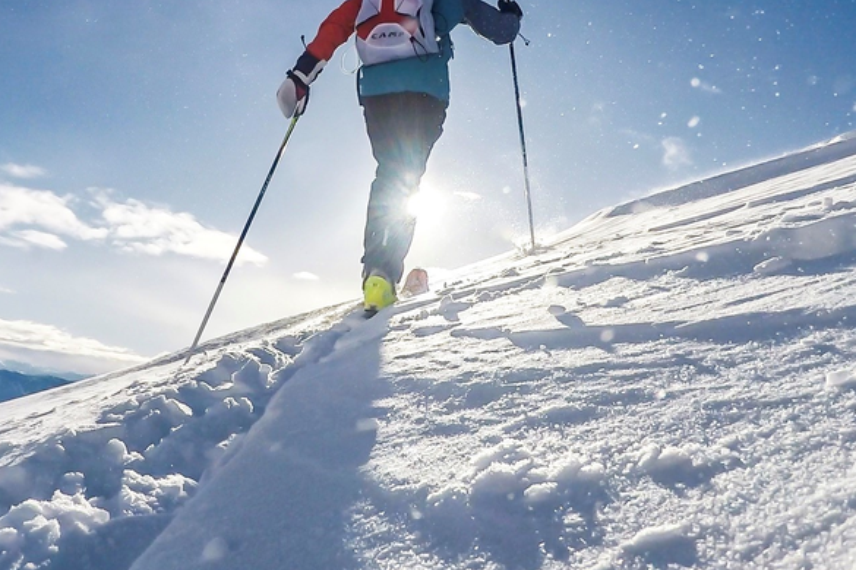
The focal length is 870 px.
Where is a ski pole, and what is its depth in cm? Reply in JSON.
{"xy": [243, 234], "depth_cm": 395.1}
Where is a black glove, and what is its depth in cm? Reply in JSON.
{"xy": [297, 85], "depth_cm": 400.6}
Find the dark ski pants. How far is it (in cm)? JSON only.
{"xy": [397, 174], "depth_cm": 373.0}
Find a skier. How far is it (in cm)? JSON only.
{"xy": [400, 88], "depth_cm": 374.3}
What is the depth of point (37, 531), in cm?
179.7
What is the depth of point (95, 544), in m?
1.805
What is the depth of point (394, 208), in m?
3.651
